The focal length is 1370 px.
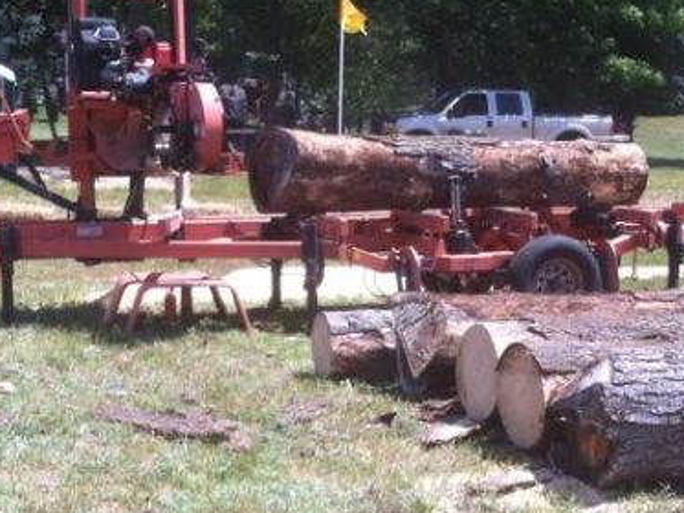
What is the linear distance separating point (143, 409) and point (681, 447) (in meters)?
2.85

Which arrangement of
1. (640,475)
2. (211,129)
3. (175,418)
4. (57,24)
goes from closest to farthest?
(640,475) < (175,418) < (211,129) < (57,24)

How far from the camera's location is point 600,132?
34201 mm

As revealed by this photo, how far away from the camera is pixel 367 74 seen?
35599 mm

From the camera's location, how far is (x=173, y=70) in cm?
940

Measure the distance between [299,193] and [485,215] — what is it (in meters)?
1.43

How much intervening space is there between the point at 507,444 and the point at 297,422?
1.11 metres

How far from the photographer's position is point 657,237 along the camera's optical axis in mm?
10524

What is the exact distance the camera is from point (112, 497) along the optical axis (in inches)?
220

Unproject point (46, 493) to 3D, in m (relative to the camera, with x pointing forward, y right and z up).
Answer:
(5.63, -1.21, -0.97)

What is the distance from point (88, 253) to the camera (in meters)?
9.35

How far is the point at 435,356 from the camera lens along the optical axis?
7.19 metres

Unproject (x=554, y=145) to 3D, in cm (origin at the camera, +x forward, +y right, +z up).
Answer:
(1060, 165, 86)

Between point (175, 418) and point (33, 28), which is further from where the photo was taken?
point (33, 28)

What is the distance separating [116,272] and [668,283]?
5175mm

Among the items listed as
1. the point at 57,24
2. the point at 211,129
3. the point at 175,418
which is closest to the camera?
the point at 175,418

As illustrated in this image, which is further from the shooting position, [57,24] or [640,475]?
[57,24]

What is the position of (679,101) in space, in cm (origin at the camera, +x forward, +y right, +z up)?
(5642, 1395, 641)

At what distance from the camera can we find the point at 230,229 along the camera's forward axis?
385 inches

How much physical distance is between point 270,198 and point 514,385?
417cm

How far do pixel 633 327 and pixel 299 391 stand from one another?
6.11ft

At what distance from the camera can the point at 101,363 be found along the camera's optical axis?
8.21m
